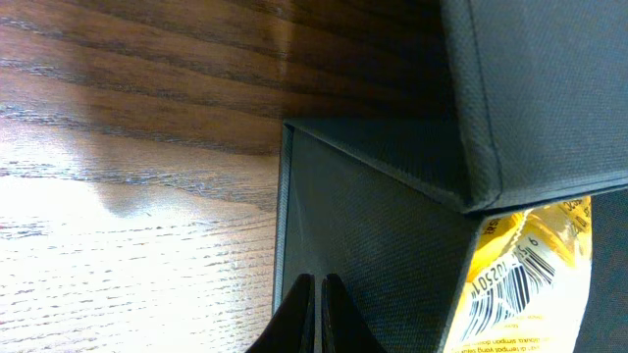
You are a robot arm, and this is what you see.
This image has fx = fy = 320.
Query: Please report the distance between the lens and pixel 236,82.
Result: 10.6 cm
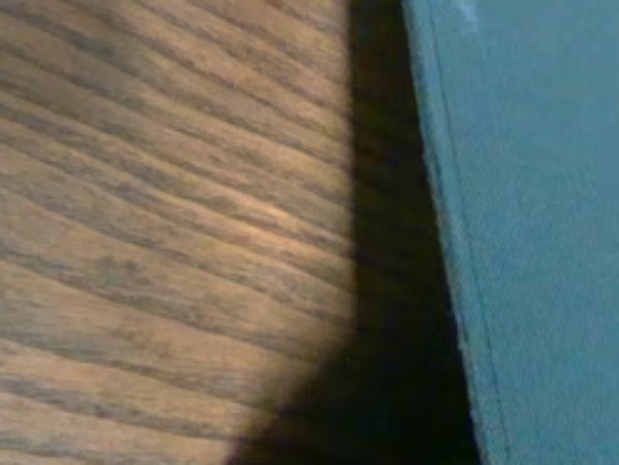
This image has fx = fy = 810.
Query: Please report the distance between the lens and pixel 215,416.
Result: 17.3 cm
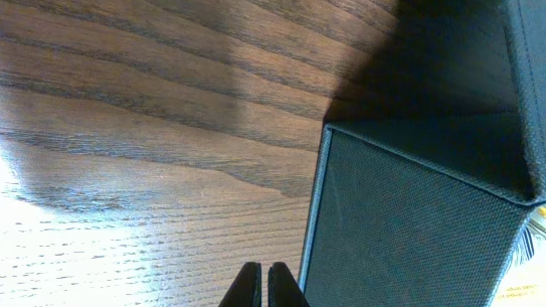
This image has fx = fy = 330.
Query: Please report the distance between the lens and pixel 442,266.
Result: 9.7 cm
